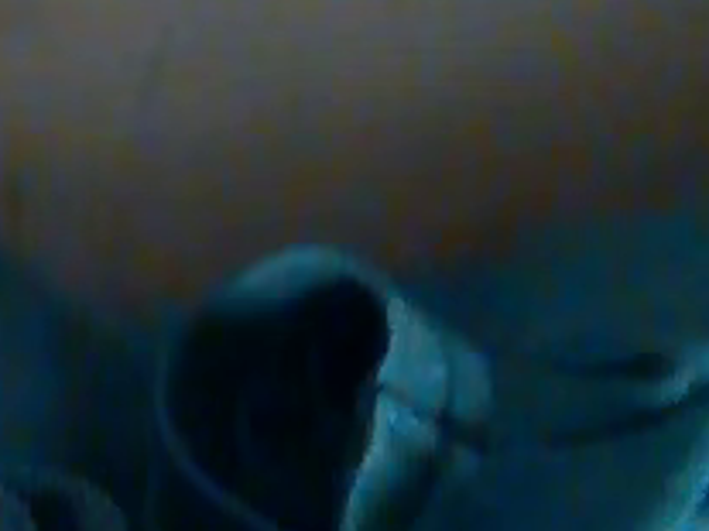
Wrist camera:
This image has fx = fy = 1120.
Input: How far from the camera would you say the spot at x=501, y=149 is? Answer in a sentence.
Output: I'd say 0.293 m.
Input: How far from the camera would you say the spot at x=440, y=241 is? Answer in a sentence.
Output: I'd say 0.289 m.
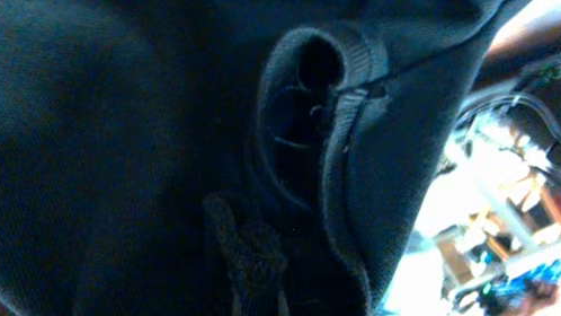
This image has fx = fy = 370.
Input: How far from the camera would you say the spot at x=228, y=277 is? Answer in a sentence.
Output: I'd say 0.079 m.
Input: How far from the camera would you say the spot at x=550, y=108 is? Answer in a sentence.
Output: I'd say 0.345 m.
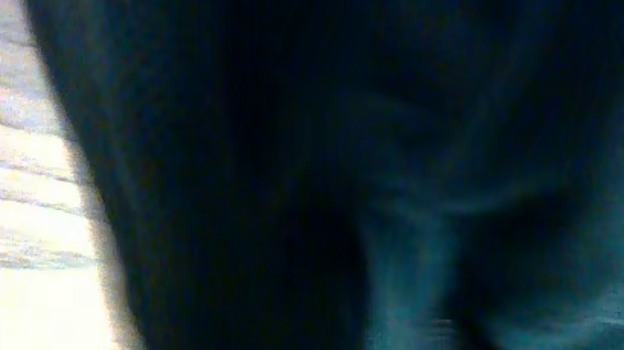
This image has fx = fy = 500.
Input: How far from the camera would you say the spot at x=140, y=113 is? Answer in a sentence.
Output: I'd say 0.076 m.
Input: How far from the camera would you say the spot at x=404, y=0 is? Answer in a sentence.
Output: I'd say 0.067 m.
